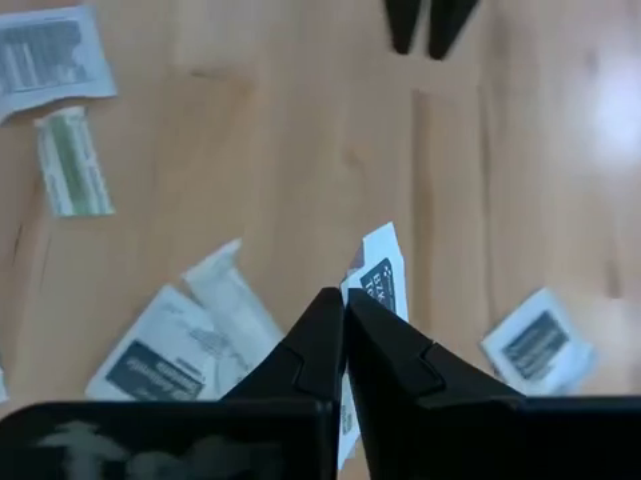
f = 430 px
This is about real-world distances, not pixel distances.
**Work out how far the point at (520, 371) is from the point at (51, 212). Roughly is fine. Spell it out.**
Twenty-four centimetres.

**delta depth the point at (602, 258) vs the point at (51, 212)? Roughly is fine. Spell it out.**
Seven centimetres.

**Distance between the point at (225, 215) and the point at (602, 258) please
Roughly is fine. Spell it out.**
Twenty-two centimetres.

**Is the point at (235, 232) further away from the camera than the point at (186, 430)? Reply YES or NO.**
YES.

